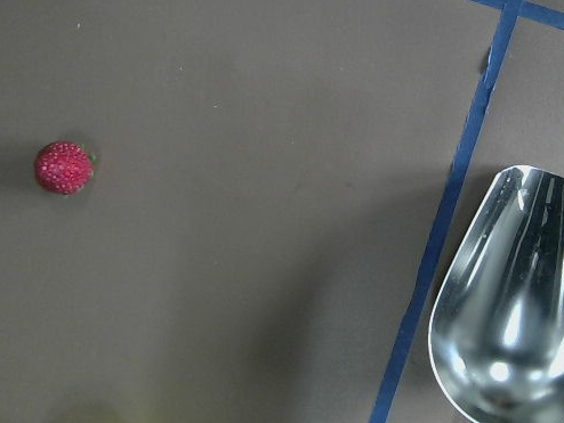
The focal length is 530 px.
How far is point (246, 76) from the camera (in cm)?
33.1
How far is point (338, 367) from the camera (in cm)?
32.7
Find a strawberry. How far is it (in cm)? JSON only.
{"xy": [63, 169], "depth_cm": 30.7}
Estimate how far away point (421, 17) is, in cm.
32.9
